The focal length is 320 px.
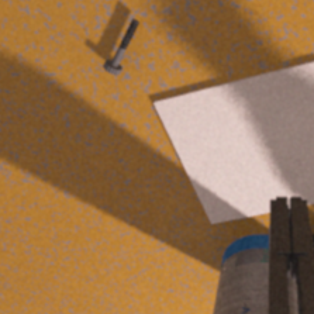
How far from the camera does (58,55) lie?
22.0 cm

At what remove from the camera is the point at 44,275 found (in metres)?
0.34

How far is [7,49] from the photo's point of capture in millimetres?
228

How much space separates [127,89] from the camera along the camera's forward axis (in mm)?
218

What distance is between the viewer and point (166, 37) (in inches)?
7.57

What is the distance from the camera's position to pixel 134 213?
0.897 feet

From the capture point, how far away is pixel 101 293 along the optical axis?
1.117 ft

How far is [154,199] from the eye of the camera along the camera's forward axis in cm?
26.0
